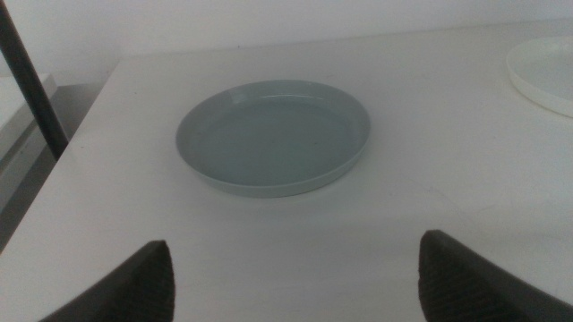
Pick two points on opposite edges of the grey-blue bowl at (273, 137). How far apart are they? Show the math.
True size ≈ 18.2 cm
Opposite edges: (176, 139), (367, 139)
Size in pixels = 367 - 176 = 191 px
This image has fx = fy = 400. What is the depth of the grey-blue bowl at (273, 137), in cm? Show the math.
Distance from the camera = focal length × true size / size in pixels = 400 × 18.2 / 191 = 38.1 cm
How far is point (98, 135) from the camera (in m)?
0.435
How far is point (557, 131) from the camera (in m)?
0.384
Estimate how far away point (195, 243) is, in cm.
29.9
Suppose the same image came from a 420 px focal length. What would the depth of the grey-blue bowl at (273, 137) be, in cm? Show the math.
Distance from the camera = focal length × true size / size in pixels = 420 × 18.2 / 191 = 40.0 cm
